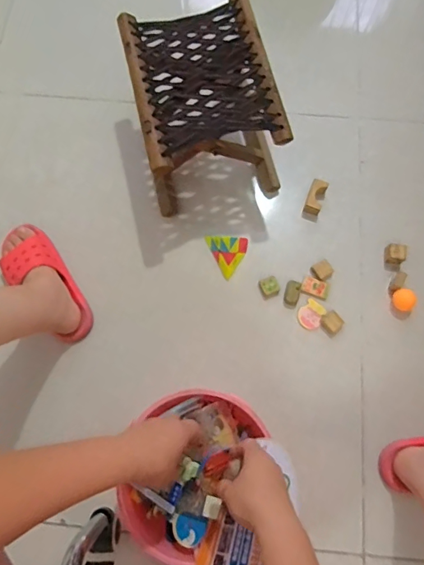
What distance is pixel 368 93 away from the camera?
3.107ft

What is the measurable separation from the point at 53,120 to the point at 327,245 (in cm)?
62.2

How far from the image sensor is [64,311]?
0.722 m

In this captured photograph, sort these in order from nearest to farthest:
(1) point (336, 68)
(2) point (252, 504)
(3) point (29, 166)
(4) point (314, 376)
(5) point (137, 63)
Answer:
(2) point (252, 504), (5) point (137, 63), (4) point (314, 376), (3) point (29, 166), (1) point (336, 68)

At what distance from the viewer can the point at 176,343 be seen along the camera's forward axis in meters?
0.805

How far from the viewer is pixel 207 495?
1.974 ft

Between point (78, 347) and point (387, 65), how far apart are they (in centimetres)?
90.7

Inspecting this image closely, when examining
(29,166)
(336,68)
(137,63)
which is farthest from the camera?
(336,68)

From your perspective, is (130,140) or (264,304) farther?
(130,140)

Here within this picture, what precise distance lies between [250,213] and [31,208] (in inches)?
17.09

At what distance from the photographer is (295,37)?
0.977m

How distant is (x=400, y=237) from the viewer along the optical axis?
2.811 feet

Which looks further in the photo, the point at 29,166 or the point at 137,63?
the point at 29,166

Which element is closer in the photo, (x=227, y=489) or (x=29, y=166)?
(x=227, y=489)

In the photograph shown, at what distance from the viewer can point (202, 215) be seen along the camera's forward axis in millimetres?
862

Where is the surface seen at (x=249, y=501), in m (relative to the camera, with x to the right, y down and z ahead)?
(0.038, 0.225, 0.460)

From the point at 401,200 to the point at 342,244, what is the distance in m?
0.157

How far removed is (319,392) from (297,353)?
78 mm

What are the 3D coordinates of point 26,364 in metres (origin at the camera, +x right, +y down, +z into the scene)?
(-0.330, 0.145, 0.783)

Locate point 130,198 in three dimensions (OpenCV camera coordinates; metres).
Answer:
(-0.163, -0.169, 0.871)

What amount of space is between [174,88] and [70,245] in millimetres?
355

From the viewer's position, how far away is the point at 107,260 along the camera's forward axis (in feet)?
2.741

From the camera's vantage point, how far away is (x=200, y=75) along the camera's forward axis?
715mm
